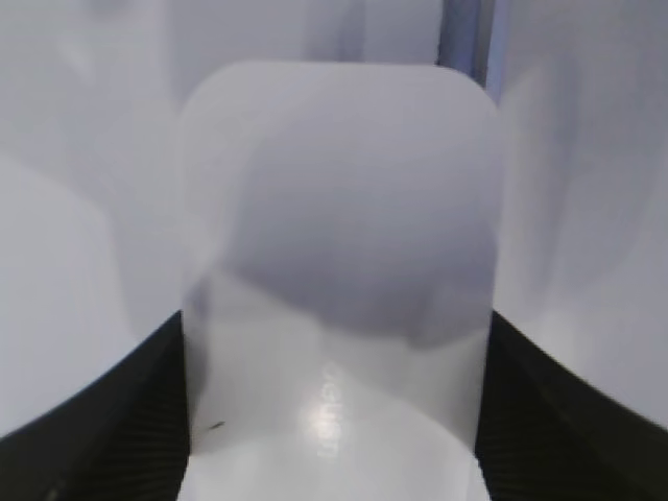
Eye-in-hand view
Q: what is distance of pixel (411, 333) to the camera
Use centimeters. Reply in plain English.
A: Pixel (411, 333) has a depth from the camera of 10.4 centimeters.
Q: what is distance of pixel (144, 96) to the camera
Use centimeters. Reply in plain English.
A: Pixel (144, 96) has a depth from the camera of 14.6 centimeters.
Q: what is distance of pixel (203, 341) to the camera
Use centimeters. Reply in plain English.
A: Pixel (203, 341) has a depth from the camera of 10.5 centimeters.
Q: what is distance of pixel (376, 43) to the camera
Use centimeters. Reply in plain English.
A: Pixel (376, 43) has a depth from the camera of 14.7 centimeters.
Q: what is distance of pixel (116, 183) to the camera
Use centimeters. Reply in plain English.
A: Pixel (116, 183) has a depth from the camera of 15.3 centimeters.
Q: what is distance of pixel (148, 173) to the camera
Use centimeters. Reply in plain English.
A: Pixel (148, 173) has a depth from the camera of 15.3 centimeters.
